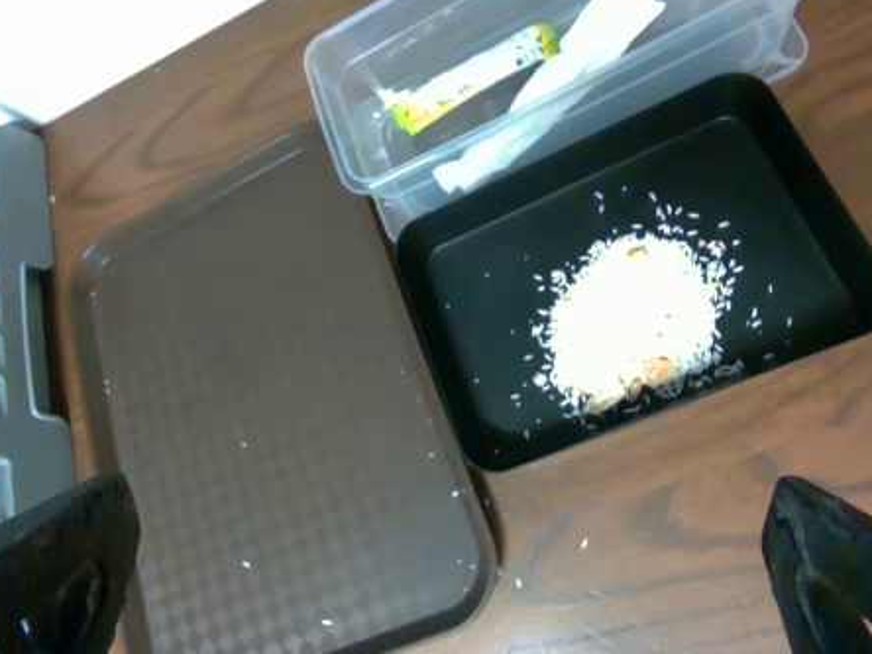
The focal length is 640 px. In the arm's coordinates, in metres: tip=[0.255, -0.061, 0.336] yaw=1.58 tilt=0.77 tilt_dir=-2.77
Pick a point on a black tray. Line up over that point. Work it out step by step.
Black tray: at (711, 152)
Spot straight below the gripper: (616, 492)
Error right in the image ≈ 0.080 m
Error up in the image ≈ 0.228 m
Image right, in the arm's axes = (cos(yaw), sin(yaw)) = (cos(1.58), sin(1.58)) = (-0.009, 1.000)
Image up, in the arm's axes = (-sin(yaw), cos(yaw)) = (-1.000, -0.009)
Move = error right * image right + error up * image up = 0.080 * (-0.009, 1.000) + 0.228 * (-1.000, -0.009) = (-0.229, 0.078) m
New position = tip + move = (0.255, -0.061) + (-0.229, 0.078) = (0.026, 0.017) m
Length of the move = sqrt((-0.229)^2 + 0.078^2) = 0.242 m
Lined up before moving (within 0.02 m)? 0.242 >= 0.02, so no
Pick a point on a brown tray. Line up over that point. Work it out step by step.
Brown tray: at (272, 429)
Spot straight below the gripper: (616, 492)
Error right in the image ≈ -0.257 m
Error up in the image ≈ 0.044 m
Image right, in the arm's axes = (cos(yaw), sin(yaw)) = (cos(1.58), sin(1.58)) = (-0.009, 1.000)
Image up, in the arm's axes = (-sin(yaw), cos(yaw)) = (-1.000, -0.009)
Move = error right * image right + error up * image up = -0.257 * (-0.009, 1.000) + 0.044 * (-1.000, -0.009) = (-0.042, -0.257) m
New position = tip + move = (0.255, -0.061) + (-0.042, -0.257) = (0.213, -0.318) m
Length of the move = sqrt((-0.042)^2 + (-0.257)^2) = 0.260 m
Lined up before moving (within 0.02 m)? 0.260 >= 0.02, so no
